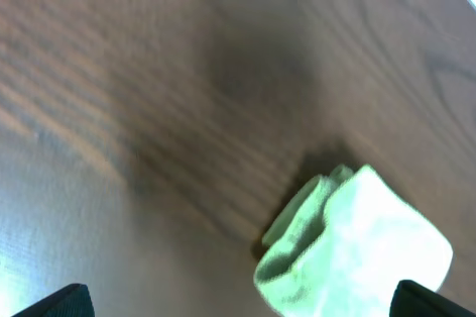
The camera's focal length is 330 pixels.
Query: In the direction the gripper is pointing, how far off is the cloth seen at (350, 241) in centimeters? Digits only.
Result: 11.5
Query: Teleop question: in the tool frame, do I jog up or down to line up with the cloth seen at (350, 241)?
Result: down
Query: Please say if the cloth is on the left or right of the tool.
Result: right
